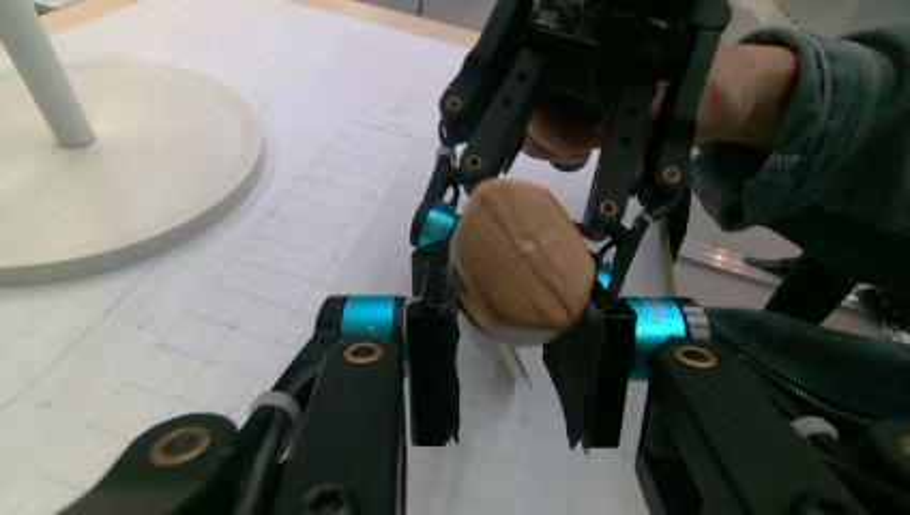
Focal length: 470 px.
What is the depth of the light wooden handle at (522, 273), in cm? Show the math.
Real size ≈ 2.6 cm
Edges: (520, 180), (524, 326)
Apparent size = √((524 − 520)² + (326 − 180)²) = 146 px
Distance from the camera = focal length × real size / apparent size = 470 × 2.6 / 146 = 8.4 cm
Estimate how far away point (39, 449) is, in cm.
17.3
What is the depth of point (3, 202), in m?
0.237
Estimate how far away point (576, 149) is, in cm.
19.8
